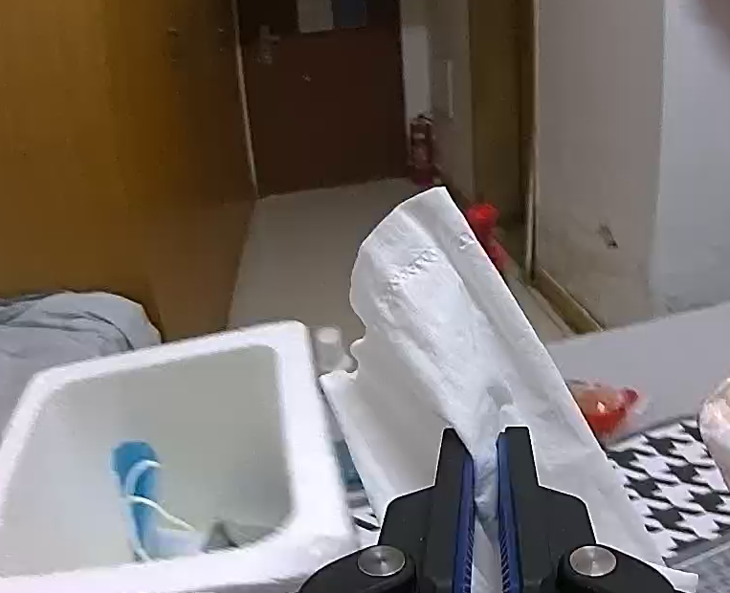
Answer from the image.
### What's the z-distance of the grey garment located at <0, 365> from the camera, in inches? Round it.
Relative to the camera, the grey garment located at <0, 365> sits at a depth of 45 in.

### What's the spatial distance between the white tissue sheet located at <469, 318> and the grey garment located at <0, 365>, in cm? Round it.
As the crow flies, the white tissue sheet located at <469, 318> to the grey garment located at <0, 365> is 134 cm.

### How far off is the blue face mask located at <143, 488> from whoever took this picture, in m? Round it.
Seen from the camera, the blue face mask located at <143, 488> lies at a depth of 0.29 m.

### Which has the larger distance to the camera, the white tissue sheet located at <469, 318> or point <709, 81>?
Depth comparison of the white tissue sheet located at <469, 318> and point <709, 81>: the farther is point <709, 81>.

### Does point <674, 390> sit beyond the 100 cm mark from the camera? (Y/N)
N

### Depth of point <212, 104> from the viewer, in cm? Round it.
Point <212, 104> lies at roughly 252 cm from the camera.

